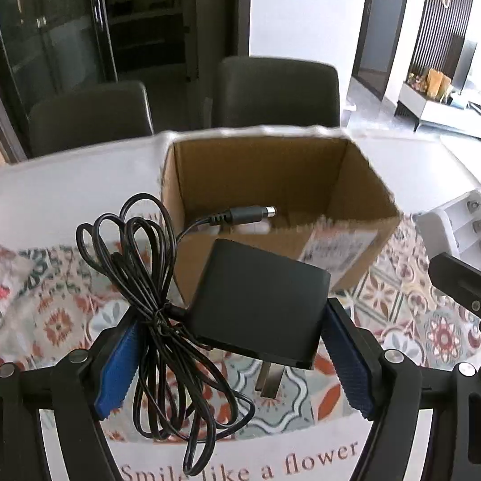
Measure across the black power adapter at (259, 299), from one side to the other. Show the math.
True size ≈ 4.1 cm
Edges: (244, 355), (273, 254)
Apparent size = √((273 - 244)² + (355 - 254)²) = 105 px
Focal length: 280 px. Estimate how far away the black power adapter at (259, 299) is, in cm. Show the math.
Depth = focal length × true size / apparent size = 280 × 4.1 / 105 = 10.9 cm
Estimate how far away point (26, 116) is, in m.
1.26
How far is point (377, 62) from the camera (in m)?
2.74
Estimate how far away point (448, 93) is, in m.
1.76
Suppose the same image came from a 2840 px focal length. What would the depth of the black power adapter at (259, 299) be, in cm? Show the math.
Depth = focal length × true size / apparent size = 2840 × 4.1 / 105 = 110.9 cm
